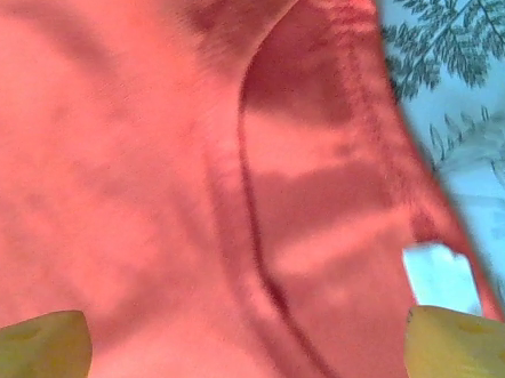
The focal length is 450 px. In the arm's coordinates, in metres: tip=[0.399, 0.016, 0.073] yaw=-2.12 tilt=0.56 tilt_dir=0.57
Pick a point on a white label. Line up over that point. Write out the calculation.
White label: pixel (441, 276)
Going straight down, the gripper lands at: (336, 234)
Gap right in the image ~ 0.032 m
Gap up in the image ~ -0.007 m
Image right, in the arm's axes = (cos(yaw), sin(yaw)) = (cos(-2.12), sin(-2.12)) = (-0.522, -0.853)
Image up, in the arm's axes = (-sin(yaw), cos(yaw)) = (0.853, -0.522)
Move = gap right * image right + gap up * image up = 0.032 * (-0.522, -0.853) + (-0.007) * (0.853, -0.522) = (-0.023, -0.024) m
Goal = tip + move = (0.399, 0.016) + (-0.023, -0.024) = (0.376, -0.008) m
Distance to move = sqrt((-0.023)**2 + (-0.024)**2) = 0.033 m
Lined up before moving (within 0.02 m)? 0.033 >= 0.02, so no
